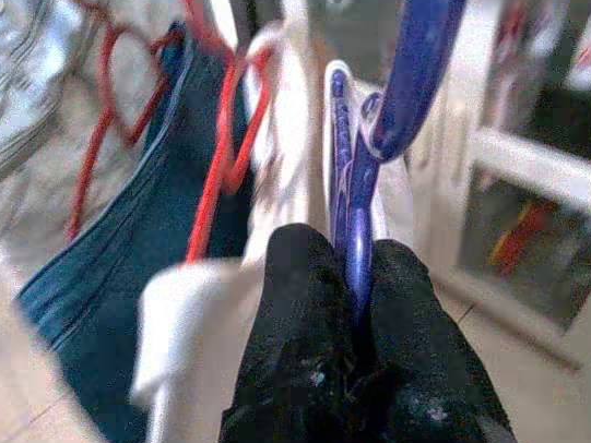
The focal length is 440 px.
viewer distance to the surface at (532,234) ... 80.6 cm.
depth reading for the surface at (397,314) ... 7.0 cm.
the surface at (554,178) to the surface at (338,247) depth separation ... 60.9 cm.
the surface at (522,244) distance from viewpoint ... 83.4 cm.
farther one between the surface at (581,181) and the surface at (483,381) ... The surface at (581,181).
